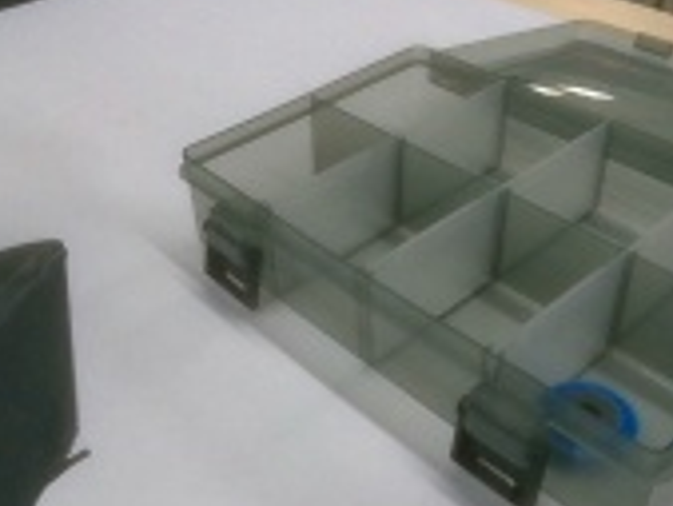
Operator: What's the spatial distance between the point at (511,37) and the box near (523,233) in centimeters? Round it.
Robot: Around 17 cm
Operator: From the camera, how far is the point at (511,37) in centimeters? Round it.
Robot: Around 43 cm
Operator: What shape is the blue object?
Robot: It is round, like a ring.
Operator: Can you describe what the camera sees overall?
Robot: An open, see-through grey organizer with dividers and two dark latches sits on a white surface. A blue ring-shaped object is in one of its compartments. Part of a dark object, probably the gripper, shows at the left edge.
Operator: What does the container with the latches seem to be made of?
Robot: Clear, grey-tinted plastic
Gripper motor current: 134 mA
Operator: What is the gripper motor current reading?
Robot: 134 mA
